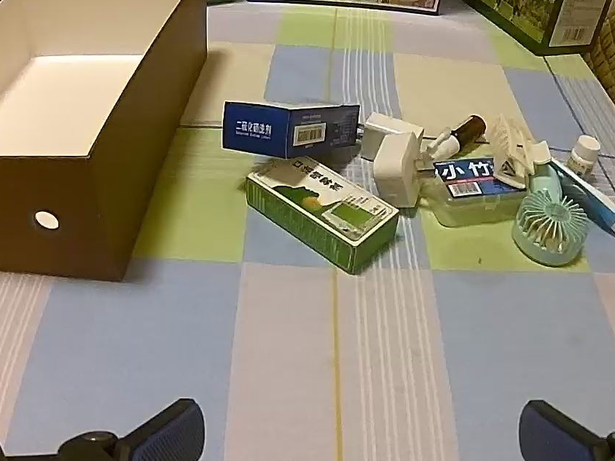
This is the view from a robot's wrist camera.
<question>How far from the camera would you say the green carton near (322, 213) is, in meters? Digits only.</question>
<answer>0.407</answer>
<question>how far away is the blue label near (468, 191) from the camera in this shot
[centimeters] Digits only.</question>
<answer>44.7</answer>
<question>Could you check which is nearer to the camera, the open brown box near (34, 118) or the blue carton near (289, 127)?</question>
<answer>blue carton</answer>
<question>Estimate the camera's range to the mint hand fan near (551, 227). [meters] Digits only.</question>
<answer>0.428</answer>
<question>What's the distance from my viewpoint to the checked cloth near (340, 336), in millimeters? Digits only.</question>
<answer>374</answer>
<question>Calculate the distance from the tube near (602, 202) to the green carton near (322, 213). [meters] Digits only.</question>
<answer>0.260</answer>
